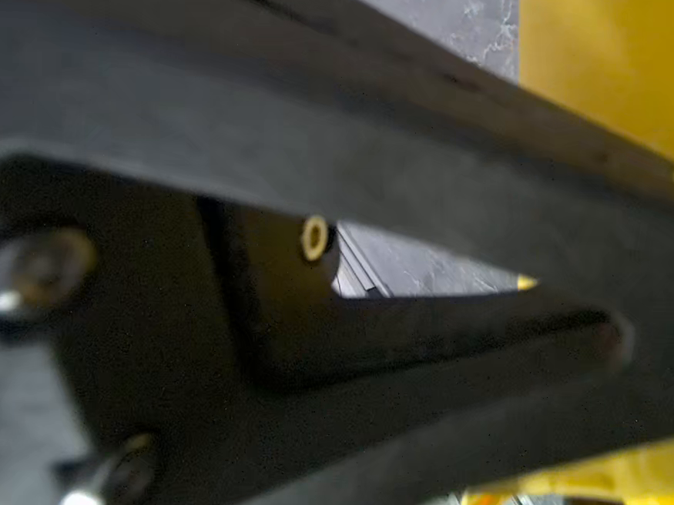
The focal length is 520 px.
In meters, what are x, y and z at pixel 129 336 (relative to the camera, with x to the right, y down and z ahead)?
(-0.019, 0.007, 0.060)

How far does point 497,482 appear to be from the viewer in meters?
0.051

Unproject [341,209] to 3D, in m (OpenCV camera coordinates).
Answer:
(0.001, -0.003, 0.040)

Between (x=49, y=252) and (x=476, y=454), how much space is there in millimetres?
40

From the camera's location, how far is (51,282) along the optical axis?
5.3 cm

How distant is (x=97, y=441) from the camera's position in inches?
2.37

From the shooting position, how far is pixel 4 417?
58 millimetres

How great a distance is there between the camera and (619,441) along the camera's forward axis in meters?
0.044

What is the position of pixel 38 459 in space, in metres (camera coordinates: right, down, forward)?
(-0.025, 0.017, 0.060)

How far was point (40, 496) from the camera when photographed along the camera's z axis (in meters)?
0.062

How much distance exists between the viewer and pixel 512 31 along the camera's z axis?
14.6 cm

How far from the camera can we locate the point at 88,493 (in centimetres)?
6.2

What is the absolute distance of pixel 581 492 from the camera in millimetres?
71
